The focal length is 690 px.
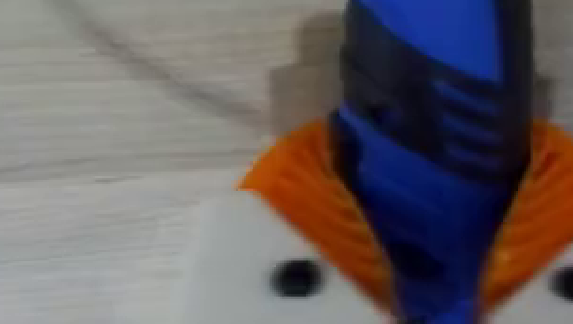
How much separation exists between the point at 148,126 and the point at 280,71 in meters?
0.044

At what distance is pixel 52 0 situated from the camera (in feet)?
0.623

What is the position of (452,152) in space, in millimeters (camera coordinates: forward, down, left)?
(174, -2, -42)

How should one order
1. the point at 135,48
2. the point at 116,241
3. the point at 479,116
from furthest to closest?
the point at 116,241 → the point at 135,48 → the point at 479,116

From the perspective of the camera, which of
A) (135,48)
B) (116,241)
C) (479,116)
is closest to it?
(479,116)

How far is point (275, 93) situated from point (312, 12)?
0.028 meters

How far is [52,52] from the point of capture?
7.86 inches

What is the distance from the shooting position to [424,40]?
0.536 ft

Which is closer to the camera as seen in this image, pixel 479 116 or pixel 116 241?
pixel 479 116

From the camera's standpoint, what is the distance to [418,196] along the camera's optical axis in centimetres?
18.2

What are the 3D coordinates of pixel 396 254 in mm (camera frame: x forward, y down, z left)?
(192, 26, -30)

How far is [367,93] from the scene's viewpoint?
176mm

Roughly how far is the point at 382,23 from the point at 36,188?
0.124 meters

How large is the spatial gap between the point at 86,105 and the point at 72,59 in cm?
1.5

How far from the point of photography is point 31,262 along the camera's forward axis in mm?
252

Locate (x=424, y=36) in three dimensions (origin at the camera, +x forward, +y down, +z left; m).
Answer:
(0.163, -0.030, -0.033)

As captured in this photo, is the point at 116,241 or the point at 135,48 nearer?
the point at 135,48

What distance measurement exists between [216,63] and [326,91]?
3.1 centimetres

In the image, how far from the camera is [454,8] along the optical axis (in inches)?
6.24

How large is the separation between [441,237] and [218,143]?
0.072 metres

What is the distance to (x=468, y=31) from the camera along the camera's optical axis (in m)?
0.160

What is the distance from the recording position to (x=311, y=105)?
200 millimetres
